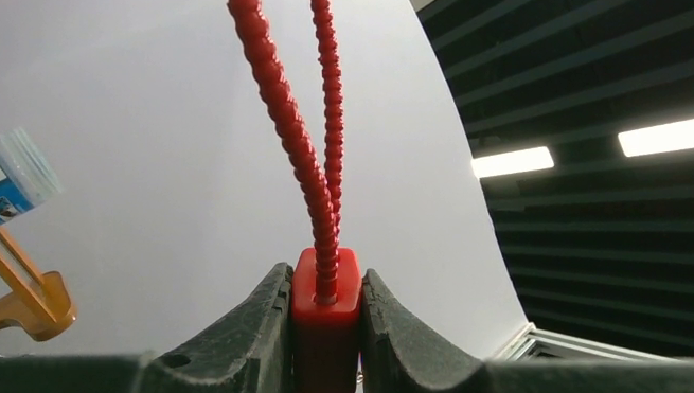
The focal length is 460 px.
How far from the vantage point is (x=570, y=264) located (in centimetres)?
258.1

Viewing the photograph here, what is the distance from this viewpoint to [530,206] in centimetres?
258.7

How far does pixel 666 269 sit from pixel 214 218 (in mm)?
2348

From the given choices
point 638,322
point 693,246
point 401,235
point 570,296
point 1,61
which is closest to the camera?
point 1,61

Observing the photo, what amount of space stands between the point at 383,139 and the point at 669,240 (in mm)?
2007

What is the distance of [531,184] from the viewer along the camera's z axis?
251.4 cm

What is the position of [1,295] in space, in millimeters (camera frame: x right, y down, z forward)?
(-417, 119, 530)

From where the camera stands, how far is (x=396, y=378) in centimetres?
6.6

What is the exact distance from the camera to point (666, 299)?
2269 millimetres

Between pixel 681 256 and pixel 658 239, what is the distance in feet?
0.39

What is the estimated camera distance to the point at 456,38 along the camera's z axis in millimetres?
2413

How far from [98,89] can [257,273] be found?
32.6cm

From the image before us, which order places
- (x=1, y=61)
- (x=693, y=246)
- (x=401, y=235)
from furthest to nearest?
(x=693, y=246) → (x=401, y=235) → (x=1, y=61)

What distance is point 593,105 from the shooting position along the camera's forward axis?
2.07 m

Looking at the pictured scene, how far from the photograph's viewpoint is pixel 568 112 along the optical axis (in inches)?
85.48

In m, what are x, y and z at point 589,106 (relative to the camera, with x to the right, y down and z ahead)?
(1.084, -0.400, 2.089)

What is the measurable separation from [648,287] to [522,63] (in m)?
1.29

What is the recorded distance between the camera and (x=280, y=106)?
8.3 cm

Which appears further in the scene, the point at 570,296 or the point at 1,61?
the point at 570,296

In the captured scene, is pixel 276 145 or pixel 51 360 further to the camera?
pixel 276 145

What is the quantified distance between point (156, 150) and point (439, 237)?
0.49m

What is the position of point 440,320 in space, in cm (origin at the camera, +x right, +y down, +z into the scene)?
(16.9, 22.6, 82.6)
